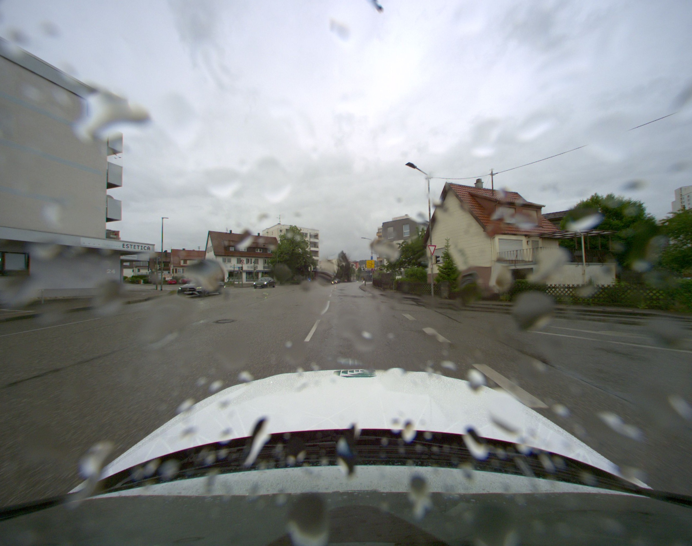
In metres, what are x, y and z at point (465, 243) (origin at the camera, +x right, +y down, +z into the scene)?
(8.95, -2.19, 20.17)

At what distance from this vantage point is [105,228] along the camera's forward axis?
64.5ft

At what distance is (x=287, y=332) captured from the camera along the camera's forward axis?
689 centimetres

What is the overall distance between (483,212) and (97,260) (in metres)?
28.8

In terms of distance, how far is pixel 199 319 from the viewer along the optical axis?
9.14 metres

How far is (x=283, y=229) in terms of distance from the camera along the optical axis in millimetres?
73897

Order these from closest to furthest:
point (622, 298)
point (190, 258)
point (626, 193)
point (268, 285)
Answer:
point (622, 298)
point (626, 193)
point (268, 285)
point (190, 258)

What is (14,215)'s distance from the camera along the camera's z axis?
50.5 ft

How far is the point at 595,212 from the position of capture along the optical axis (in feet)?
76.8

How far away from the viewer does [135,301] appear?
1537 cm

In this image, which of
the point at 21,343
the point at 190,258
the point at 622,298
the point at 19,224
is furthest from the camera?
the point at 190,258

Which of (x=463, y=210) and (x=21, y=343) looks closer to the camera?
(x=21, y=343)

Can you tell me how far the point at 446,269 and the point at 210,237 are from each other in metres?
59.7

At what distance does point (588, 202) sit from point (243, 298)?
3121 cm

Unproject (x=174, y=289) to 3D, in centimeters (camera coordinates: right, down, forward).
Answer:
(-1710, 174, 2515)

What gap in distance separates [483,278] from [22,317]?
23.7 metres

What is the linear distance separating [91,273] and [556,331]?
27031 mm

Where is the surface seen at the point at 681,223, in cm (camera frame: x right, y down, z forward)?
(1946, -282, 1524)

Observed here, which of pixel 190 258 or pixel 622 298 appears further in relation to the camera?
pixel 190 258

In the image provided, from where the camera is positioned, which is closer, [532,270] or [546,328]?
[546,328]

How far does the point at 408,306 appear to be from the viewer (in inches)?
489

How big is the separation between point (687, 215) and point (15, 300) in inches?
1575

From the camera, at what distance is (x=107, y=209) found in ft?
65.2
